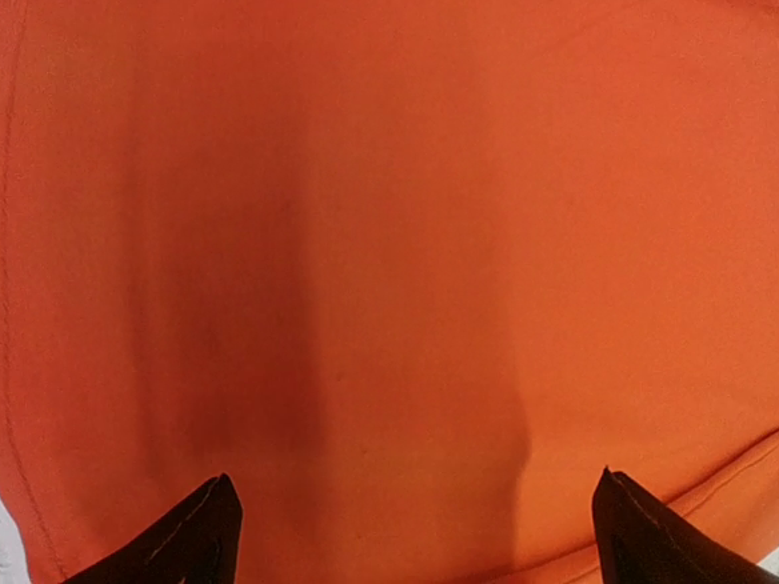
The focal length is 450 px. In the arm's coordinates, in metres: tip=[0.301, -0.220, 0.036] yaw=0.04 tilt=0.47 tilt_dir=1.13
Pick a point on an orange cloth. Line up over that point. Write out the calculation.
Orange cloth: at (399, 236)
Where the gripper would land: (393, 457)
Gap right in the picture ≈ 0.004 m
Gap up in the picture ≈ 0.063 m
Picture right, in the arm's axes = (cos(yaw), sin(yaw)) = (cos(0.04), sin(0.04)) = (0.999, 0.040)
Picture up, in the arm's axes = (-sin(yaw), cos(yaw)) = (-0.040, 0.999)
Move = gap right × picture right + gap up × picture up = 0.004 × (0.999, 0.040) + 0.063 × (-0.040, 0.999) = (0.001, 0.063) m
New position = tip + move = (0.301, -0.220) + (0.001, 0.063) = (0.302, -0.157) m
Length of the move = √(0.001² + 0.063²) = 0.063 m
Already lined up (within 0.02 m)? 0.063 ≥ 0.02, so no
